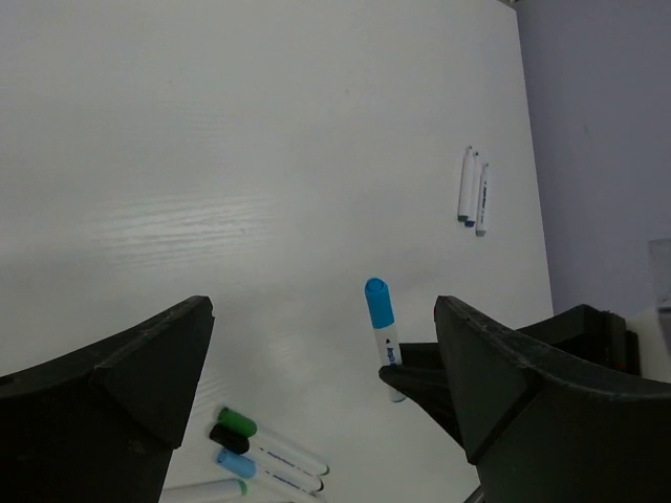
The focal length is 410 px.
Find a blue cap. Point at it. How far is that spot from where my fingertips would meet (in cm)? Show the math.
Where the fingertips would meet: at (322, 302), depth ≈ 14.9 cm
Blue cap: at (375, 290), depth ≈ 21.9 cm
Ahead = object depth - fingertip depth = 21.9 - 14.9 = 7.0 cm
Right of the fingertips ≈ 2.6 cm
Down from the fingertips ≈ 0.2 cm
Distance = sqrt(ahead^2 + right^2 + down^2) = sqrt(7.0^2 + 2.6^2 + 0.2^2) = 7.5 cm
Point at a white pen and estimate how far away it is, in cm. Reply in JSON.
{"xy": [483, 201], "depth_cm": 58.0}
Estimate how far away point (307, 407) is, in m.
0.359
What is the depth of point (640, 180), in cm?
65.2
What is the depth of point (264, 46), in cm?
34.9
